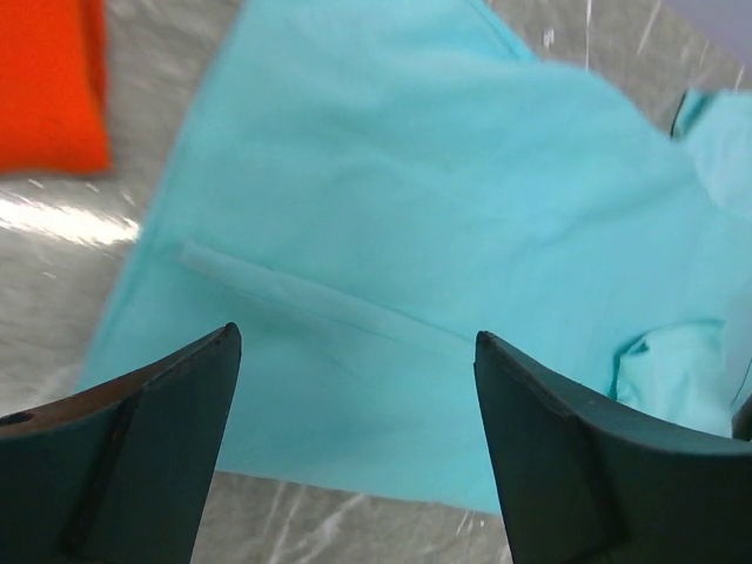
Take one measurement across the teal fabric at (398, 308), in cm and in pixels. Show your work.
Actual span ≈ 33.0 cm
Edges: (298, 480), (544, 63)
Span in pixels = √((544 − 298)² + (480 − 63)²) = 484 px
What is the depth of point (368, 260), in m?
0.28
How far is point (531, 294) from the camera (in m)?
0.34
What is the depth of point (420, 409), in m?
0.30
